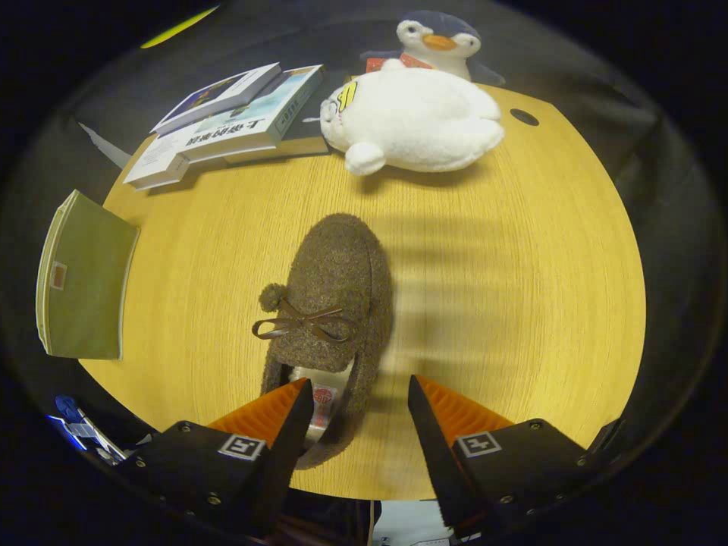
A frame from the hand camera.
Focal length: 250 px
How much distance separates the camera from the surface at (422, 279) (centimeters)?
Approximately 22.3 cm
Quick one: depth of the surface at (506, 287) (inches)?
Approximately 8.2 in
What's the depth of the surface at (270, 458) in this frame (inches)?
Approximately 2.4 in
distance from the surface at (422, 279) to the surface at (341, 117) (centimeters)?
Approximately 19.7 cm
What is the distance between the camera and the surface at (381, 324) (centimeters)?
Approximately 17.3 cm
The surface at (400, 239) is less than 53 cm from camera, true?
Yep
